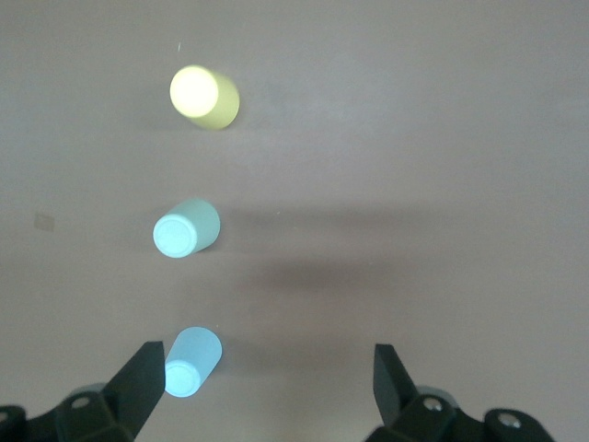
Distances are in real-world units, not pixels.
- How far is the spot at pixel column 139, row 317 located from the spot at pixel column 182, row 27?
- The distance is about 42.9 centimetres.
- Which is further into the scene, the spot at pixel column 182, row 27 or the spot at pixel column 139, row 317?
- The spot at pixel column 139, row 317 is deeper.
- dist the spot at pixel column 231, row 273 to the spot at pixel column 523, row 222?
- About 43.1 centimetres apart.
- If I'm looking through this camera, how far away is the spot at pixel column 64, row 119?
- 50.2 centimetres or so.
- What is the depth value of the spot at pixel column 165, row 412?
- I'd estimate 58.6 centimetres.
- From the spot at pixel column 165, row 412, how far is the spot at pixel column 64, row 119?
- 48.2 centimetres or so.
